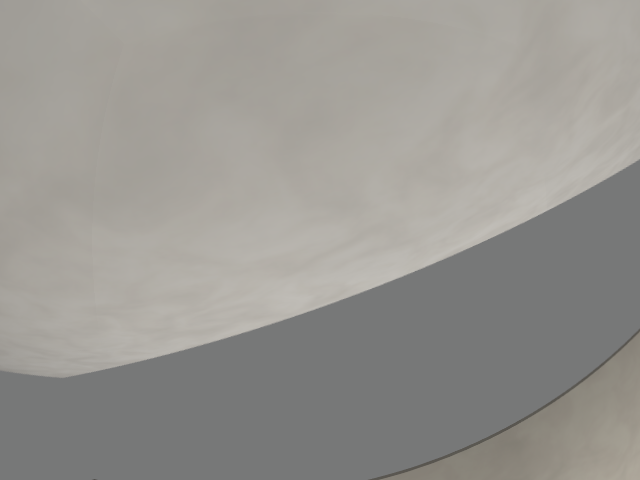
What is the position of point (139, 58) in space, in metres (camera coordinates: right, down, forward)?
(-0.248, -0.250, 0.290)

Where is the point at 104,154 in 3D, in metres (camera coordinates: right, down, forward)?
(-0.382, -0.152, 0.400)

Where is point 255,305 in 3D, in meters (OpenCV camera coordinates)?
(-0.338, 0.343, 1.467)

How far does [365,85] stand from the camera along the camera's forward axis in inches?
18.36

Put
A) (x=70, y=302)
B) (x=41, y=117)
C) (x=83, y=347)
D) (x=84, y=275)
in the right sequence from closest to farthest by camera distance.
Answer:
(x=41, y=117)
(x=84, y=275)
(x=70, y=302)
(x=83, y=347)

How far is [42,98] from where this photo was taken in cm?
25.2

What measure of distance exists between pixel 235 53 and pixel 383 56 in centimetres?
24.4

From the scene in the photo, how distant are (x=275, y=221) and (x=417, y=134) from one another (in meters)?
0.438

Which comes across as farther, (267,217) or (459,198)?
(459,198)

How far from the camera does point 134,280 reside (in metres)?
0.830

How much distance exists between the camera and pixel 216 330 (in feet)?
5.713

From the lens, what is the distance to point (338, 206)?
2.711 feet

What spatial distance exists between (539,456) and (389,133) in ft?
7.450

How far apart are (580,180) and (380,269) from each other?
160.3 centimetres

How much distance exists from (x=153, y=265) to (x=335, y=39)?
78.1cm

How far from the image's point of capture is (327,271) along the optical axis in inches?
51.73

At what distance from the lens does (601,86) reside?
56.6 centimetres

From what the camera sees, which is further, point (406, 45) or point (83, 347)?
point (83, 347)

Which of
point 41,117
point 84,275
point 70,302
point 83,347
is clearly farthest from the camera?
point 83,347

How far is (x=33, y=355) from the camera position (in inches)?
49.90

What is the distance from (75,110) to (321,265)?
3.412 ft

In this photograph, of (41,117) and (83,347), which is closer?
(41,117)

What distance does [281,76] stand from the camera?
0.406 meters
